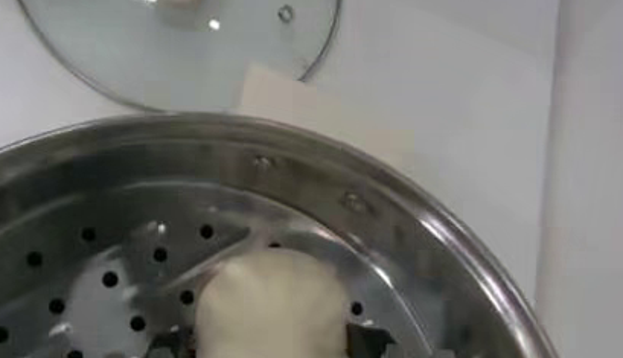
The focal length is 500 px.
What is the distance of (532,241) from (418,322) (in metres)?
0.29

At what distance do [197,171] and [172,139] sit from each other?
5.4cm

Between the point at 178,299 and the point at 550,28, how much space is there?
20.60 inches

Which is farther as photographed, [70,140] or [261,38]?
[261,38]

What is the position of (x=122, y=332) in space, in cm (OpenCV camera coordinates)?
(-8.3, 6.7, 20.7)

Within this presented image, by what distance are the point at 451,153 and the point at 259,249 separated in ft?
0.99

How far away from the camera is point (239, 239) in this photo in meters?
0.24

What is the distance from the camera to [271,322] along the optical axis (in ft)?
0.75

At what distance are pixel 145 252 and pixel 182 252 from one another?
0.02 m

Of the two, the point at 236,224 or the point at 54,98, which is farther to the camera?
the point at 54,98

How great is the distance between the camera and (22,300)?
0.19 metres

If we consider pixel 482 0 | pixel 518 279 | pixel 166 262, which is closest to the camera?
pixel 166 262

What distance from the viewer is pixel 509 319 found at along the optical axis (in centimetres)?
20.3

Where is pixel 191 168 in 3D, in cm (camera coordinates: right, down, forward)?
(-5.5, -0.5, 22.5)

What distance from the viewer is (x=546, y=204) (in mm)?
521

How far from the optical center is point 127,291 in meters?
0.21

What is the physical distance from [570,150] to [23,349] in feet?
1.69

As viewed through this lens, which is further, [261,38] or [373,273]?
[261,38]

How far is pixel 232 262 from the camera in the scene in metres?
0.24

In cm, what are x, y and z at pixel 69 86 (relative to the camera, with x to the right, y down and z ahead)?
(-18.5, -7.1, 37.0)

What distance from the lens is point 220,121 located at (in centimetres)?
18.0

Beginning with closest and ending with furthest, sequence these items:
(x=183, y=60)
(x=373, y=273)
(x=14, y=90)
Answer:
(x=373, y=273) → (x=14, y=90) → (x=183, y=60)

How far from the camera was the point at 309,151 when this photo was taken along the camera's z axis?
0.19 metres
